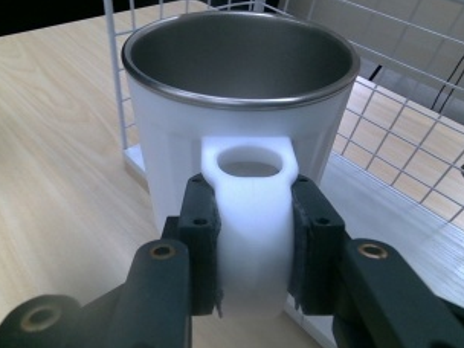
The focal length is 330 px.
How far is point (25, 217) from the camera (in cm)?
25.1
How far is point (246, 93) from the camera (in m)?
0.192
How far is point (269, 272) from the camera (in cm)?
8.0
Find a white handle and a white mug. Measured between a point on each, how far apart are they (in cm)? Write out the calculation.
White handle: pixel (251, 270), depth ≈ 7.9 cm
White mug: pixel (241, 75), depth ≈ 18.8 cm
Offset across the image ≈ 8.1 cm
Depth offset = 18.8 - 7.9 = 10.9 cm
Distance = sqrt(offset across the image^2 + depth offset^2) = sqrt(8.1^2 + 10.9^2) = 13.6 cm
